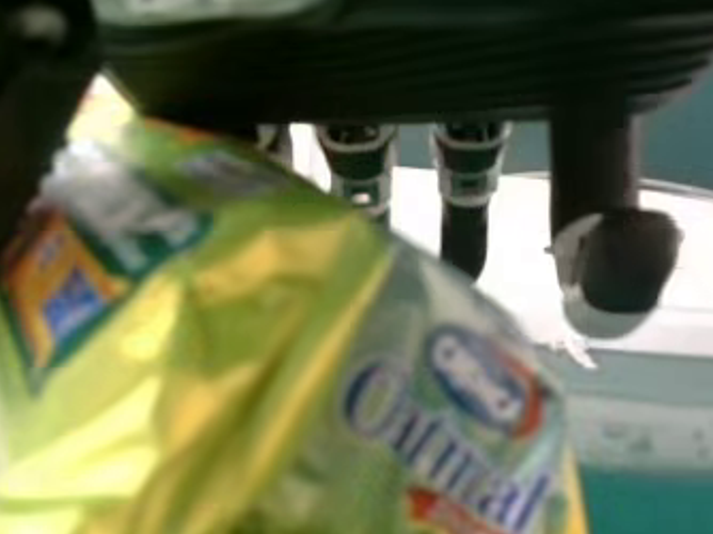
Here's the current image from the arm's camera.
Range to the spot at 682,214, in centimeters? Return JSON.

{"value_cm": 49.7}

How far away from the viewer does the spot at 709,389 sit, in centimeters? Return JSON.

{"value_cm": 40.9}

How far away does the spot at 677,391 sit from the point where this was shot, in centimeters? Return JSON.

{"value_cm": 40.7}

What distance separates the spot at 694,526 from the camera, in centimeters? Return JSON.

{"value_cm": 27.4}

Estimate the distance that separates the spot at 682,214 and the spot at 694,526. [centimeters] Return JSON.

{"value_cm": 27.2}

